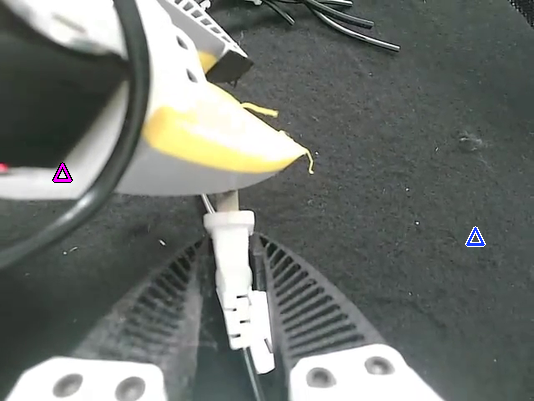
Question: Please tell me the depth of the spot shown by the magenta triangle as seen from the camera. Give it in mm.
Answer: Depth: 78 mm.

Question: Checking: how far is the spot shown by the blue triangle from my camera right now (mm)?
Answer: I'd estimate 239 mm.

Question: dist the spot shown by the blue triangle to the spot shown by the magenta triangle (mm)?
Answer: It comes to 239 mm.

